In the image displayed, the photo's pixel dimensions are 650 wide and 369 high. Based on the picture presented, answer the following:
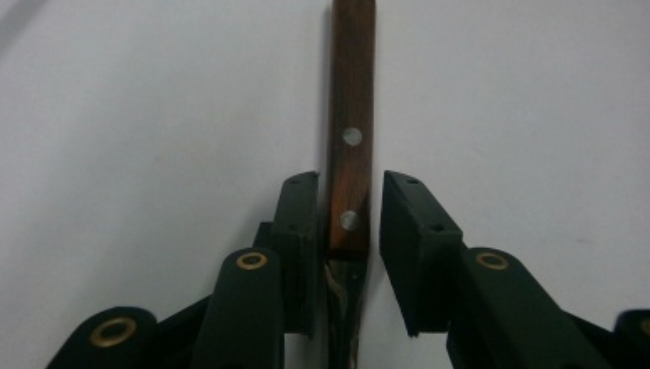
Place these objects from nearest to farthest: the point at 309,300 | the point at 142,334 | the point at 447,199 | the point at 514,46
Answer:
1. the point at 142,334
2. the point at 309,300
3. the point at 447,199
4. the point at 514,46

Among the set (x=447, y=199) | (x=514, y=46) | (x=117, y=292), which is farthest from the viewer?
(x=514, y=46)

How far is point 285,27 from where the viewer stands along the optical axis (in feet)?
0.450

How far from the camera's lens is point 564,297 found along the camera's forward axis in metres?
0.117

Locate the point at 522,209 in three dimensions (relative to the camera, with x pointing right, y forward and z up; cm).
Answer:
(6.7, 12.5, -0.9)

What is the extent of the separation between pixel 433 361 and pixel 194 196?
87mm

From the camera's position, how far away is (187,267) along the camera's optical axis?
10.7 cm

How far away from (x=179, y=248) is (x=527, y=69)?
14.4 cm

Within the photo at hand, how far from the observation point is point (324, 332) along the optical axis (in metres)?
0.089

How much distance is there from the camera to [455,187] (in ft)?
0.408

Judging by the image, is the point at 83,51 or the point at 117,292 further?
the point at 83,51

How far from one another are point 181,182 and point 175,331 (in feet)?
0.206

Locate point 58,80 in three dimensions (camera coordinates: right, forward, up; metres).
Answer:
(-0.091, 0.120, 0.035)

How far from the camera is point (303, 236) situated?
0.235 ft

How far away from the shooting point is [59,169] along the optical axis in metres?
0.111

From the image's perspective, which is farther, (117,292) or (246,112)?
(246,112)

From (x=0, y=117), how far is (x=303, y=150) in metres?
0.098

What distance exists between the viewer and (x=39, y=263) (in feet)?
0.336

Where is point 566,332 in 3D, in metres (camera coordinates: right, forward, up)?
(0.034, 0.052, -0.021)

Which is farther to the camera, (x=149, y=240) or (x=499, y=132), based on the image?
(x=499, y=132)

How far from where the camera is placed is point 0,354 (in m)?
0.095

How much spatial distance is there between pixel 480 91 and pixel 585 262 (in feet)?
0.224

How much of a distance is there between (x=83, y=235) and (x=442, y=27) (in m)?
0.147
